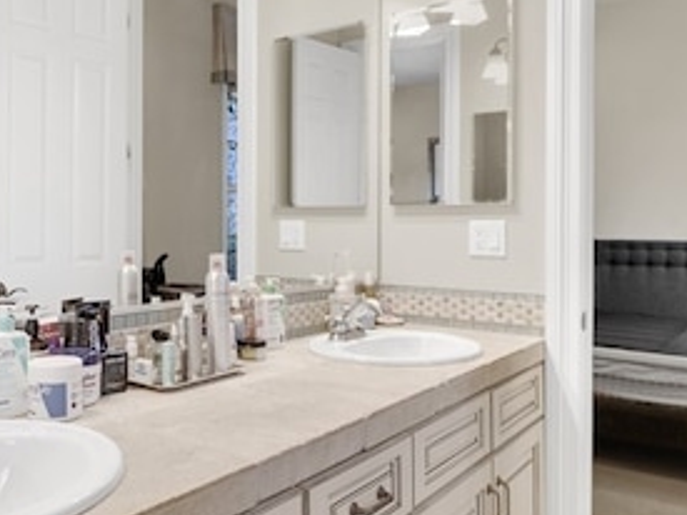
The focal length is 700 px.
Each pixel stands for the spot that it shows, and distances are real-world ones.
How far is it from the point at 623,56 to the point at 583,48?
335cm

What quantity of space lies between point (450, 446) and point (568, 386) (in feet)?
2.21

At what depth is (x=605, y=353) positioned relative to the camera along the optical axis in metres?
3.63

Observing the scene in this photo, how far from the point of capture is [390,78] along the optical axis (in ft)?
7.57

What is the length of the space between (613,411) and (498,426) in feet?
6.48

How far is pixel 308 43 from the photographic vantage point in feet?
7.03

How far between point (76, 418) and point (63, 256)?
1.31 feet

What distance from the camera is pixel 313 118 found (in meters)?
2.16

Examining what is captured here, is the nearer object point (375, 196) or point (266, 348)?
point (266, 348)

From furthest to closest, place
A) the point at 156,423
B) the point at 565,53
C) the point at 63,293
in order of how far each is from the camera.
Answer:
the point at 565,53, the point at 63,293, the point at 156,423

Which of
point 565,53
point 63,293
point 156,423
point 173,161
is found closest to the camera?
point 156,423

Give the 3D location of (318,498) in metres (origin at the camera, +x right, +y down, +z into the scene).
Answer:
(-0.05, 0.37, 1.11)

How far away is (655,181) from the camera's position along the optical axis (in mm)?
5067

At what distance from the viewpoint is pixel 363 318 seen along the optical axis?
2063 mm

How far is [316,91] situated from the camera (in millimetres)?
2164

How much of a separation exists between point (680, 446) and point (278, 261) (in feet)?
7.60

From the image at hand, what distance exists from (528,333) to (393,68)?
918mm

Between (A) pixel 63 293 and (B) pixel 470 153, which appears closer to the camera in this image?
(A) pixel 63 293

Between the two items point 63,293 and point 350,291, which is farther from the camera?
point 350,291

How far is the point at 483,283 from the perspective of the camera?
2213 millimetres

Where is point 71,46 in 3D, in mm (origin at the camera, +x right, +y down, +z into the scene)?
(-584, -453, 1390)

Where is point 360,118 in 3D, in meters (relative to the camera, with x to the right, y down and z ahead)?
(0.04, -0.46, 2.32)

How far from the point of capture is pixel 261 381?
1.49 metres
